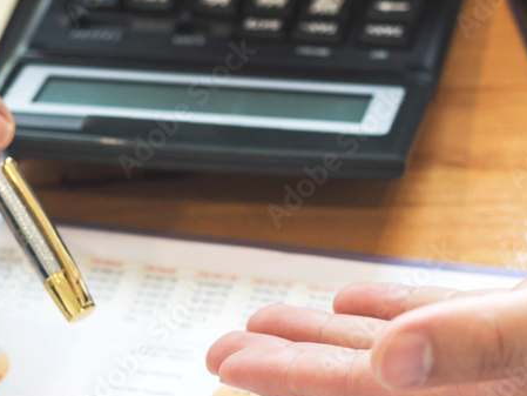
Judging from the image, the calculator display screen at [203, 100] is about 11.2 centimeters long.
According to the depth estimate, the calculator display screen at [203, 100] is 42.2 centimeters from the camera.
